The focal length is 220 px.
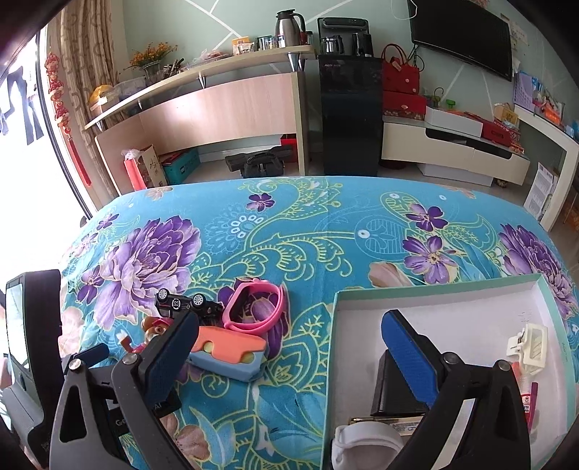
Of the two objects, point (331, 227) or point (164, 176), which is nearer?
point (331, 227)

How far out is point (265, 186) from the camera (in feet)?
1.162

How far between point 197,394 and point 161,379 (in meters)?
0.120

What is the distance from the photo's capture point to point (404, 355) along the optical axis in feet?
0.266

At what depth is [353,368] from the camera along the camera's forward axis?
0.157 metres

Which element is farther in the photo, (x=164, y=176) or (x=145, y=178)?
(x=164, y=176)

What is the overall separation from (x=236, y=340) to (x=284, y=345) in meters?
0.043

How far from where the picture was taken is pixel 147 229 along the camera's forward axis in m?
0.325

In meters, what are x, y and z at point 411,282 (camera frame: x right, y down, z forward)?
(0.131, 0.036, 0.208)

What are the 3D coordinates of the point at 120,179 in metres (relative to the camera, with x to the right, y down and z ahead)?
(-1.105, -0.454, 1.098)

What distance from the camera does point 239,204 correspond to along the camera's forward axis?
1.081 ft

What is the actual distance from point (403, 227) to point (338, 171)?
1023 mm

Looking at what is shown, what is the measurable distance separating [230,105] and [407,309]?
4.623 feet

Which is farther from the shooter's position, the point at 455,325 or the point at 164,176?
the point at 164,176

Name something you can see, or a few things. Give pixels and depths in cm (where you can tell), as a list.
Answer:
- black case (392,387): 11.7 cm
- white clip (528,344)
- white open box (452,314): 16.9 cm

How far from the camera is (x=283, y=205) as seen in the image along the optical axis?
0.312 metres

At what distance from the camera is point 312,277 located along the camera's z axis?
231mm

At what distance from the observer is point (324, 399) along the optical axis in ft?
0.472
